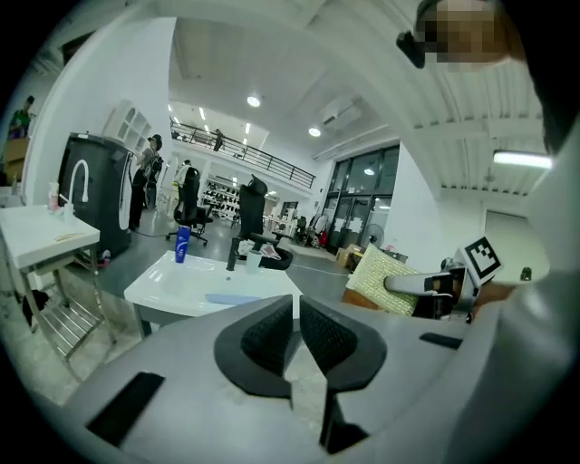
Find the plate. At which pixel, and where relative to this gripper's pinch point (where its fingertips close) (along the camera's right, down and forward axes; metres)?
(231,297), offset (-0.255, 0.220, 0.377)

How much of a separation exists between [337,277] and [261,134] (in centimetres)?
628.9

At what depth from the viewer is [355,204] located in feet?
15.298

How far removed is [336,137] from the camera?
5.147 metres

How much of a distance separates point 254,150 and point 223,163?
1460 mm

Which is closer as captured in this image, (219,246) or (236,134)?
(219,246)

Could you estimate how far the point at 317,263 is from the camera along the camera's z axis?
10.608 feet

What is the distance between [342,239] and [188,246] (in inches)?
176.42

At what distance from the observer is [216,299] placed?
444mm

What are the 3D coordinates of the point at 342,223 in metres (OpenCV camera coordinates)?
(1.832, -0.237, 4.967)

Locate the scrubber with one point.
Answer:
(371, 272)

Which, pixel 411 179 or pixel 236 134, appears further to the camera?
pixel 236 134

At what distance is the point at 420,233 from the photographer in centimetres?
233.4

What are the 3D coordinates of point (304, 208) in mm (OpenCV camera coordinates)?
(566, -1016, 6582)

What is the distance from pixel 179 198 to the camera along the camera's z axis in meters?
1.651

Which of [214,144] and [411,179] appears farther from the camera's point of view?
[214,144]

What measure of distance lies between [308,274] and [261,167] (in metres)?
4.944

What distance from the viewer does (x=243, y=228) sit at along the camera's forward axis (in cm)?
116.2

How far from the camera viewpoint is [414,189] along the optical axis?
102.22 inches
